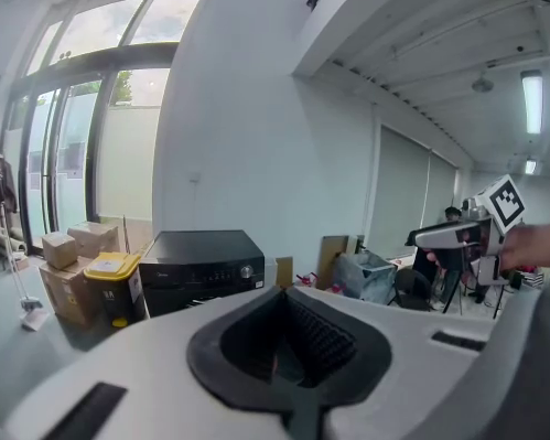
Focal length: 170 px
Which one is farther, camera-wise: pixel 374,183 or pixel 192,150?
pixel 374,183

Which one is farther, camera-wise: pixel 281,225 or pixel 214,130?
pixel 281,225

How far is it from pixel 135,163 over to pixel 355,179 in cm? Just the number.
252

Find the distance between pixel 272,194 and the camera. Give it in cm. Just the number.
159

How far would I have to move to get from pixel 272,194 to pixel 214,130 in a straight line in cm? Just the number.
80

